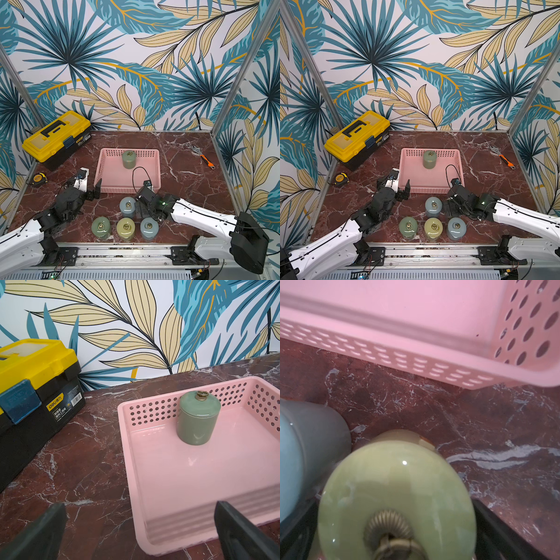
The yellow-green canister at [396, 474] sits 7.0 cm from the camera.
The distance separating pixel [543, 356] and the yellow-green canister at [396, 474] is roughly 9.8 cm.
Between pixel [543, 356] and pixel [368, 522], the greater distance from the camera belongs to pixel [543, 356].
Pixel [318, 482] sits 9.5 cm from the camera.
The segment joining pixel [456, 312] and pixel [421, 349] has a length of 11.1 cm.
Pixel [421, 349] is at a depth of 8.0 cm.
